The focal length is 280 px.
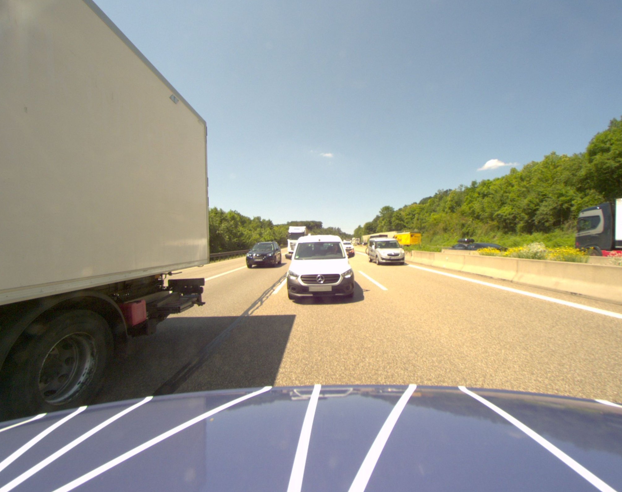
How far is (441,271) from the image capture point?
14.5 meters

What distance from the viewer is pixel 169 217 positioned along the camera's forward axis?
13.7 ft

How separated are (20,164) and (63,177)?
1.15ft

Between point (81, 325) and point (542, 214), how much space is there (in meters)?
53.9

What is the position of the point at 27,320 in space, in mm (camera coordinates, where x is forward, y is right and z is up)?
(2162, -2117, -557)

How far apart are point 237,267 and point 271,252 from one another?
11.3 ft

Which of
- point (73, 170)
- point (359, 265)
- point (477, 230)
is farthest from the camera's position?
point (477, 230)

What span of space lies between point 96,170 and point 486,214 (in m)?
64.1

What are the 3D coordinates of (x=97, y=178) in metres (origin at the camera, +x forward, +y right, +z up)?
(2.84, -2.12, 0.66)

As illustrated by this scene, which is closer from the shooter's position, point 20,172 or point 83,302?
point 20,172

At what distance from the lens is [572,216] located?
39.3 m

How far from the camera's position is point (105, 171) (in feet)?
9.76

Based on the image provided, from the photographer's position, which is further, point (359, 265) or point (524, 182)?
point (524, 182)

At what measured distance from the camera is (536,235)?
138ft

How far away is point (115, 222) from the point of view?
10.1 feet

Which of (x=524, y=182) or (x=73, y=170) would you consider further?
(x=524, y=182)

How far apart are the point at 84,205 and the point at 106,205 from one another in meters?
0.28

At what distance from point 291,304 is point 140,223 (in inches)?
191

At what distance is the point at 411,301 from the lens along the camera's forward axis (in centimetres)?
761

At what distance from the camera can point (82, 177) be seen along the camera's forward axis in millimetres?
2664

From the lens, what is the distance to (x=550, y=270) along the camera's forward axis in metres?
7.99

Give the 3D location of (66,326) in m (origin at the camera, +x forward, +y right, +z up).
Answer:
(2.92, -2.47, -0.81)

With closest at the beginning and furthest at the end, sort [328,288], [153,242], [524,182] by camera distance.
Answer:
[153,242]
[328,288]
[524,182]
